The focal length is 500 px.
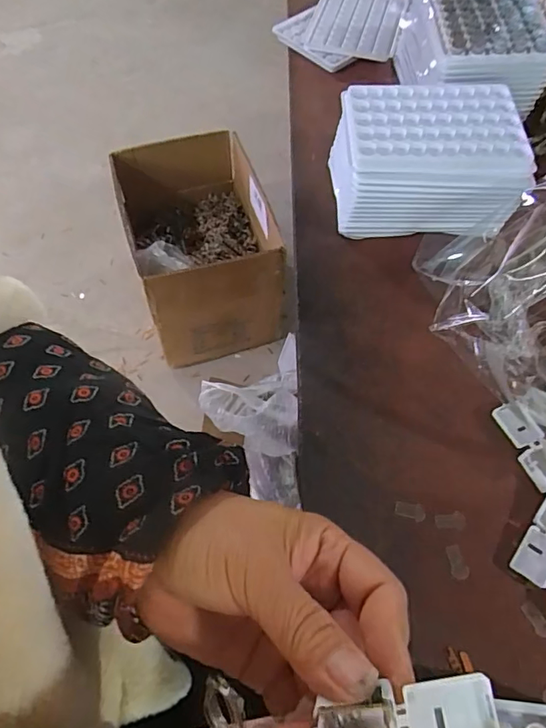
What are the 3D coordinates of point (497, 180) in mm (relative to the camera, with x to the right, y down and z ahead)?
(157, -128, 343)

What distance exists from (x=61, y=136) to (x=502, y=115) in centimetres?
170.1

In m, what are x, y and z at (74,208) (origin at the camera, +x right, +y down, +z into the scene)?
(-0.579, -0.455, 1.437)

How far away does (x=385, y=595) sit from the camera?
193 mm

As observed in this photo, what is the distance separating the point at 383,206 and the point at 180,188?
0.942m

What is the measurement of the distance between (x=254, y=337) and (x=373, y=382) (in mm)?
825

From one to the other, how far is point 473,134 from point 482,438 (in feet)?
0.709

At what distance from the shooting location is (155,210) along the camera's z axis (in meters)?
1.187

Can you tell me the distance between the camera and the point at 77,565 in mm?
215

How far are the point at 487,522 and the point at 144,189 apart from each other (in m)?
1.093

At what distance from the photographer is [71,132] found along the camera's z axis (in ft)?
5.564

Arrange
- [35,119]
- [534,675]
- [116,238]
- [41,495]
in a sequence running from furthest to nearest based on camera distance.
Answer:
[35,119], [116,238], [534,675], [41,495]

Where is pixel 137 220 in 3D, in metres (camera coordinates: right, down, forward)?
(-0.327, -0.346, 1.189)

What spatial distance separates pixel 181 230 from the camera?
1.189 meters

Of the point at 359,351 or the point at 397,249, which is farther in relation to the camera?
the point at 397,249

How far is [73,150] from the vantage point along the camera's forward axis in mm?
1637

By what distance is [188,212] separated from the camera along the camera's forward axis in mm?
1258

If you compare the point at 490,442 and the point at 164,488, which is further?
the point at 490,442

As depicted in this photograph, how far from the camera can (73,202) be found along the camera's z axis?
1.451 m

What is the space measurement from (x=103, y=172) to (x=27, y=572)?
62.28 inches

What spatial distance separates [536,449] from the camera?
30.5 cm

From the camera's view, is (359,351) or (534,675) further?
(359,351)

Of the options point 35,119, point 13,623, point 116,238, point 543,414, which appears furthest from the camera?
point 35,119
